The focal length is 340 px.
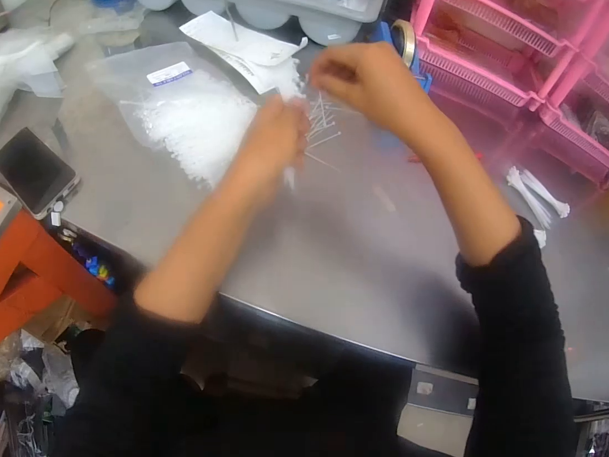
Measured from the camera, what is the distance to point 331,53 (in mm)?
269

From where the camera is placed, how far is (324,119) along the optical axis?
1.462ft

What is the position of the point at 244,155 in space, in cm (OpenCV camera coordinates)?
(-4.7, -5.8, 26.6)

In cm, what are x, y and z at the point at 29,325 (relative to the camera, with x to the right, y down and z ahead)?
(-67.8, 25.3, 61.9)

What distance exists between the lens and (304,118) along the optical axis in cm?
31.7

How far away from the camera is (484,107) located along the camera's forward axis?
59.1 centimetres

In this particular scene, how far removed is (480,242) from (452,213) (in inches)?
1.39

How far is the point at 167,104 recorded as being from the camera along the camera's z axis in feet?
1.333

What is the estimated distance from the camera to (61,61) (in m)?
0.446

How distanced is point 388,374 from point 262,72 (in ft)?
2.134

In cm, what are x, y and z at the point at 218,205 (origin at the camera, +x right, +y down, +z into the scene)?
(-6.6, -1.8, 25.8)

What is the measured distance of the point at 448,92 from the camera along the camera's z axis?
588 millimetres

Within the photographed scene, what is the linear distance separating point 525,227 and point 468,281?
0.248 ft

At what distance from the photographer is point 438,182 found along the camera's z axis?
0.271m

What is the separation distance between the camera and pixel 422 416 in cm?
108.0
